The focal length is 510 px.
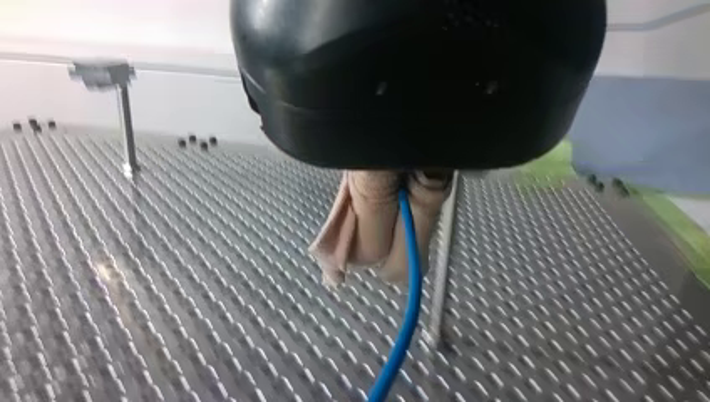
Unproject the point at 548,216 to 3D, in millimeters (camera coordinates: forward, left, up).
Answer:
(515, -189, 0)

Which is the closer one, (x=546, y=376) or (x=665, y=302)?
(x=546, y=376)

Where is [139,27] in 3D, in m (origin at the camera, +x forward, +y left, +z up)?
(1.330, 0.575, 0.493)

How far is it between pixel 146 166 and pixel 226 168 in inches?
3.45

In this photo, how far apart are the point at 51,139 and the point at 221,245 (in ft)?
1.284

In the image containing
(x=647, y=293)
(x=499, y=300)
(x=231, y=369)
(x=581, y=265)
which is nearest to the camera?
(x=231, y=369)

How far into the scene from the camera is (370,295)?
0.354 metres

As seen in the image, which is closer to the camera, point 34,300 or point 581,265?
point 34,300

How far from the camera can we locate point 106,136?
2.230 feet

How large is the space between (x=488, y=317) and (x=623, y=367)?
0.083 meters

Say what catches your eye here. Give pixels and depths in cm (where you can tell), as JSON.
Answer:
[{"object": "desk", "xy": [168, 275], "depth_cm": 36.2}, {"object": "thin post", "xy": [442, 260], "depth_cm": 28.9}, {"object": "cable", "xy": [416, 293]}]

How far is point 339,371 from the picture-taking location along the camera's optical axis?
0.921 ft

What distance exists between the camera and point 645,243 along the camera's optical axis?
18.56 inches

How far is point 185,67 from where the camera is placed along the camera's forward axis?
114.3 centimetres

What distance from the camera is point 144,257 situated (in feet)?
1.261

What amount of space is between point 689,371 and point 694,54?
3.754 ft

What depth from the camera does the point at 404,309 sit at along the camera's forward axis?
342mm

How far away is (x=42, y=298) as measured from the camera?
327 millimetres
